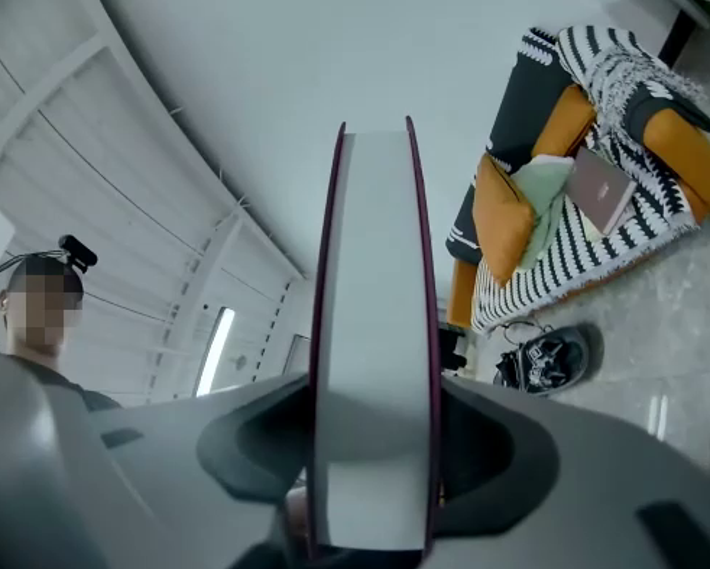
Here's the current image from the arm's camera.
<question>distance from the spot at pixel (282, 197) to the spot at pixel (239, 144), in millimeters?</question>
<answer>Approximately 619 millimeters.</answer>
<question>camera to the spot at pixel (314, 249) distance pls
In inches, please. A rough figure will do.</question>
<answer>Looks like 112 inches.</answer>
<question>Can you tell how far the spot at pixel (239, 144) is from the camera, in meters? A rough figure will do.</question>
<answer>It's about 1.36 meters away.</answer>
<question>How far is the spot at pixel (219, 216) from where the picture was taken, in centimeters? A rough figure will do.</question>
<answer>Close to 210 centimeters.</answer>
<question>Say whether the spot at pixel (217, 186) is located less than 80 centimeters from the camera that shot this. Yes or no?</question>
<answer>No</answer>
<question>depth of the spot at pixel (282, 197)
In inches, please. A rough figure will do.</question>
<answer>Somewhere near 75 inches.</answer>
